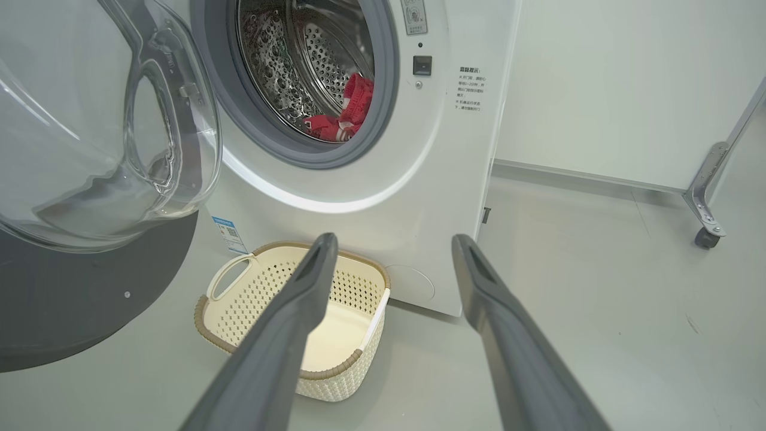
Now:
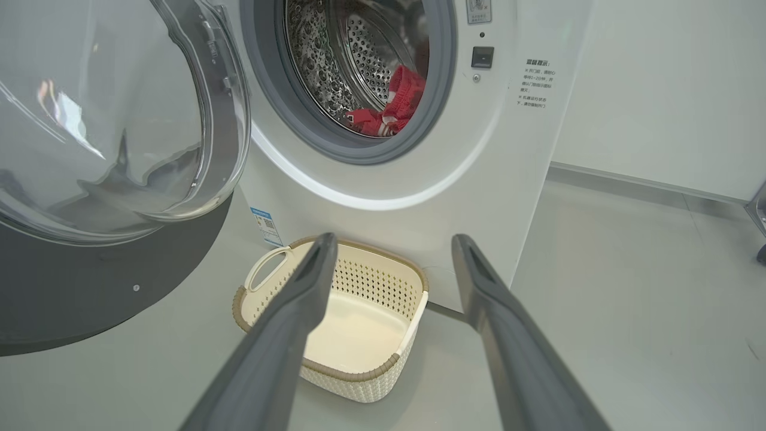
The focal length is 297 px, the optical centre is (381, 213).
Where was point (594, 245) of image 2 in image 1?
[549, 237]
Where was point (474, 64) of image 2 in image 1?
[415, 72]
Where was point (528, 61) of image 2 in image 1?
[461, 68]
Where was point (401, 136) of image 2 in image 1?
[355, 140]
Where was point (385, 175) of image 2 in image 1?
[343, 179]
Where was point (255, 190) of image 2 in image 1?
[217, 199]
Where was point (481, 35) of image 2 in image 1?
[419, 45]
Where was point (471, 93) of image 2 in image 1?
[415, 99]
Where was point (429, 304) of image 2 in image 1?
[391, 300]
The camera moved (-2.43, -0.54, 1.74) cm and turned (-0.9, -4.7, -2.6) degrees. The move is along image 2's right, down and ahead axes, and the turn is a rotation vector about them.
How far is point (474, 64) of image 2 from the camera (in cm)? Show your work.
Match in image 1: (415, 72)
Lens distortion: small
With the camera's turn undone = (415, 72) rotated by (0.9, 4.7, 2.6) degrees = (447, 67)
Parallax in x = 447 - 474 = -27 px
Pixels from centre = 447 - 381 = 66 px
Depth = (focal length * move right - pixels from centre * move ahead) / parallax = (297 * (-2.43) - 66 * 1.74) / (-27) = (-721.71 - 114.84) / (-27) = -836.55 / (-27) = 31.0 cm
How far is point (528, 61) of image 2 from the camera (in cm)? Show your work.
Match in image 1: (461, 68)
Lens distortion: small
With the camera's turn undone = (461, 68) rotated by (0.9, 4.7, 2.6) degrees = (495, 63)
Parallax in x = 495 - 528 = -33 px
Pixels from centre = 495 - 381 = 114 px
Depth = (focal length * move right - pixels from centre * move ahead) / parallax = (297 * (-2.43) - 114 * 1.74) / (-33) = (-721.71 - 198.36) / (-33) = -920.07 / (-33) = 27.9 cm
